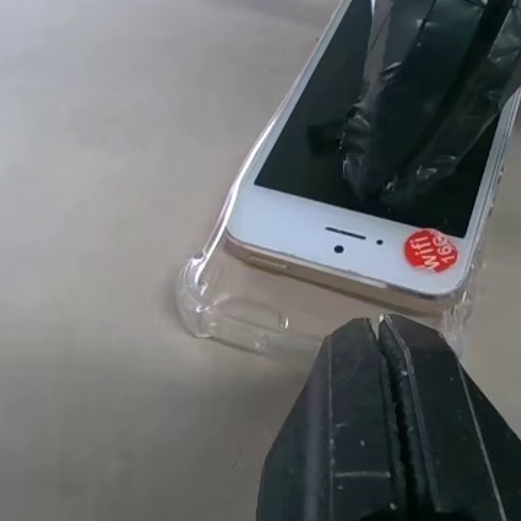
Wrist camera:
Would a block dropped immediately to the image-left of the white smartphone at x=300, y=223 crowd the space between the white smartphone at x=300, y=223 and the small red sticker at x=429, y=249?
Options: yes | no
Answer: no
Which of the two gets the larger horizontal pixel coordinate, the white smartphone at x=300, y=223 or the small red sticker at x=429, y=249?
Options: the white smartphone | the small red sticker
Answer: the small red sticker
